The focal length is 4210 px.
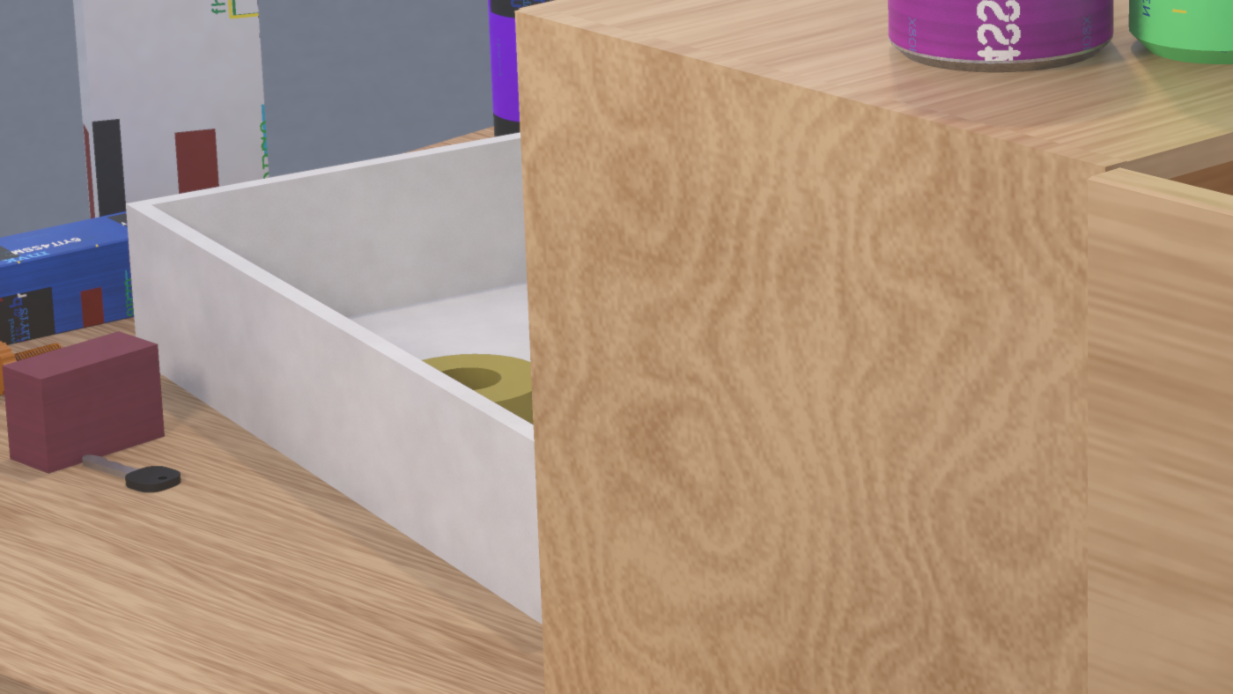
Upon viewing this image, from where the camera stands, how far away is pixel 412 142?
4.817 metres

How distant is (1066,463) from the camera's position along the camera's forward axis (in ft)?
4.249

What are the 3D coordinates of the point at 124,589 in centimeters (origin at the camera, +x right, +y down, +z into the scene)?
(-19.6, 9.7, 167.9)

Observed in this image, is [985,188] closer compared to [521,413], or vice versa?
[985,188]

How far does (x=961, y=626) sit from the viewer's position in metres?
1.352

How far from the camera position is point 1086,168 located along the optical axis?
49.55 inches

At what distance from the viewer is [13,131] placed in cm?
492.4

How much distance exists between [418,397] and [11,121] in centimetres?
335.0

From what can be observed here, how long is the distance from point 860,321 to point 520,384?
494 millimetres

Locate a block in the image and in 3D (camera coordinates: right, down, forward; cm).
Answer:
(83, 401), at (-23.0, 2.3, 181.7)

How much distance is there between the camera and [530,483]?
5.293 ft

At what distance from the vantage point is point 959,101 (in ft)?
4.366

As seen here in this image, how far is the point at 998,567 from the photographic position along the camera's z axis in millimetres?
1331

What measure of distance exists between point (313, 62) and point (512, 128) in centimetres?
302.8

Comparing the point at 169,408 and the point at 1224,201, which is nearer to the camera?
the point at 1224,201

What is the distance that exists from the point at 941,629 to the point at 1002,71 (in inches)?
7.14

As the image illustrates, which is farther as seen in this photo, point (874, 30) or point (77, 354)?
point (77, 354)

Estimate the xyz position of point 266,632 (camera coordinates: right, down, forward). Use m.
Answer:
(-0.135, 0.111, 1.630)
